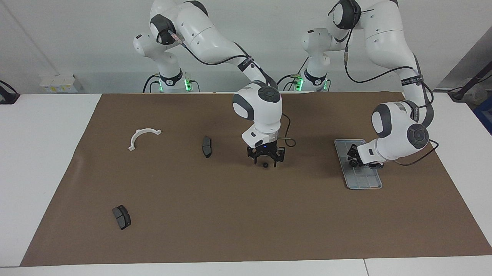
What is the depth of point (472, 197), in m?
0.931
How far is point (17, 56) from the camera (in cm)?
170.6
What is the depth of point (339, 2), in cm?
81.4
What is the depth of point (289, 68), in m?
1.925
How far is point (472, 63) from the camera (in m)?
2.200
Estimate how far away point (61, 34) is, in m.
1.591
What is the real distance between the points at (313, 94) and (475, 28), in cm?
148.0
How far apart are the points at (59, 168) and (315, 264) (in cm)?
105.1
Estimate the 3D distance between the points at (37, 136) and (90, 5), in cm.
90.3
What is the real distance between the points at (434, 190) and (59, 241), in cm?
140.4
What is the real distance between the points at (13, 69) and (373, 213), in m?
2.558
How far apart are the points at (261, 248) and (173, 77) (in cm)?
95.6
